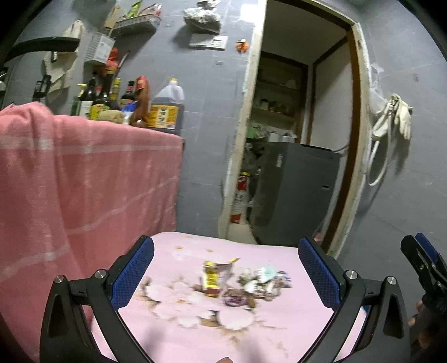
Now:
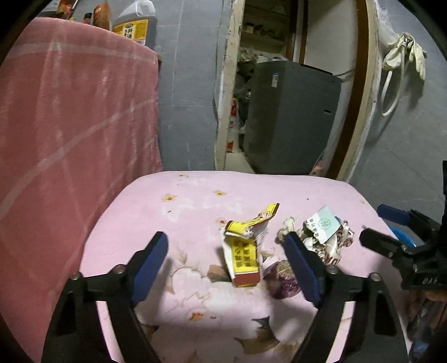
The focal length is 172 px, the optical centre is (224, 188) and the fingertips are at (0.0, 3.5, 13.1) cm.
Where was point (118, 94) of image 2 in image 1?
[155, 175]
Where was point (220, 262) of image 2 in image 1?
[200, 283]
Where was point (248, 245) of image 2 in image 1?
[213, 273]
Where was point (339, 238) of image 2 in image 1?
[274, 281]
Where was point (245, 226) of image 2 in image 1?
[214, 263]
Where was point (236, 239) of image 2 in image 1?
[208, 269]
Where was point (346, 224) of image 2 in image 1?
[279, 273]
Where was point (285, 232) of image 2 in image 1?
[243, 276]
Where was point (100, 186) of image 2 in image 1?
[136, 231]
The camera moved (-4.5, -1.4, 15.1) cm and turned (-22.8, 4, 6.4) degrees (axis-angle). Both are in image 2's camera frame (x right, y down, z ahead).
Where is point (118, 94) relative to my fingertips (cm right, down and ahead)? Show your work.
Match in image 1: (155, 175)
Lens distortion: too large to triangulate
Depth ≈ 20.6 cm
Right of the camera ≈ -17.0 cm
Down from the camera ≈ -15.0 cm
Offset = (right, down, depth) − fingertips = (-17.0, -15.0, 20.6) − (0.0, 3.5, 13.1) = (-17.0, -18.5, 7.5) cm
Would the fingertips close on that exact spot? no
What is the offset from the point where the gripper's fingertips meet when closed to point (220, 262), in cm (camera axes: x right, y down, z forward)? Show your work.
Match in image 1: (200, 283)
Lens distortion: too large to triangulate
Depth ≈ 15.1 cm
Right of the camera ≈ -0.4 cm
Down from the camera ≈ 7.0 cm
Offset = (right, down, depth) − fingertips = (-0.4, 7.0, 15.1) − (0.0, 3.5, 13.1) = (-0.4, 3.5, 2.0) cm
Would the fingertips close on that exact spot? no
